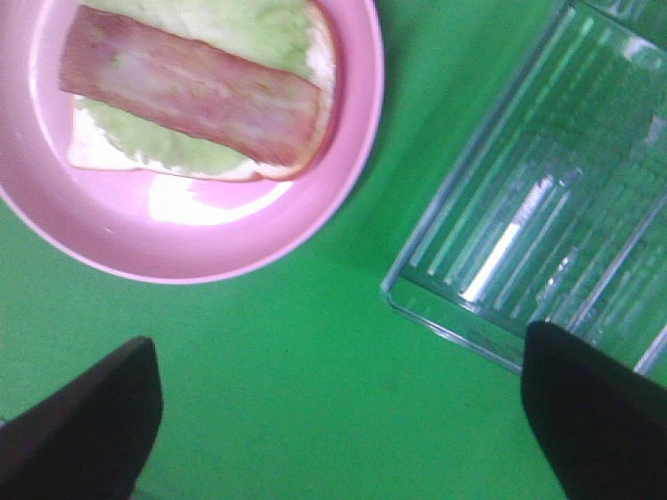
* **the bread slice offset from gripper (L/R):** Left: 11.8cm
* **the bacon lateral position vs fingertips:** Left: 6.1cm
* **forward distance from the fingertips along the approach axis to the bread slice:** 16.4cm
